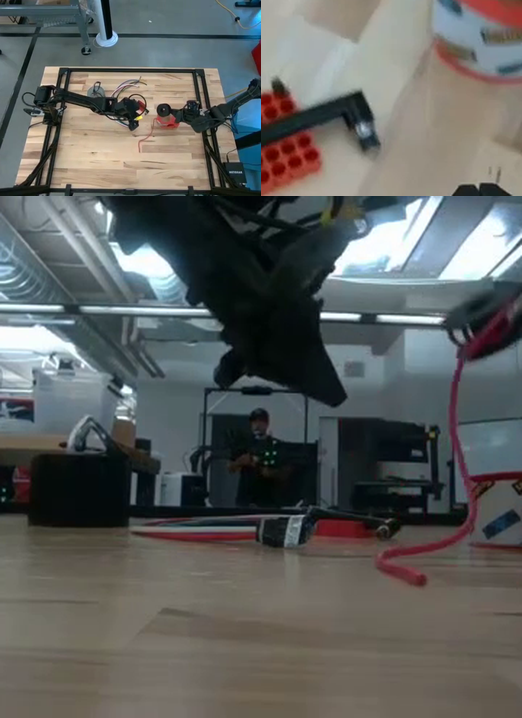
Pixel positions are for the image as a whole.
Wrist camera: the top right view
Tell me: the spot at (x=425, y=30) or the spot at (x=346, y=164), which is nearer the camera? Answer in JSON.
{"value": "spot at (x=346, y=164)"}

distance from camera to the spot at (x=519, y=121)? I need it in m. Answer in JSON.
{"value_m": 0.241}

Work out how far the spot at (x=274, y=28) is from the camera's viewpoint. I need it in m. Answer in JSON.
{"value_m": 0.259}

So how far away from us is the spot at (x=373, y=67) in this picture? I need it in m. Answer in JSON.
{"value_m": 0.251}

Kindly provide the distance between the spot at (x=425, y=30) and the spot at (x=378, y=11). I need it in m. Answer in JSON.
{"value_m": 0.031}

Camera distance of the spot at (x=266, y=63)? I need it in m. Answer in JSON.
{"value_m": 0.248}

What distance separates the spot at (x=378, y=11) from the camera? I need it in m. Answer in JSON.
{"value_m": 0.271}

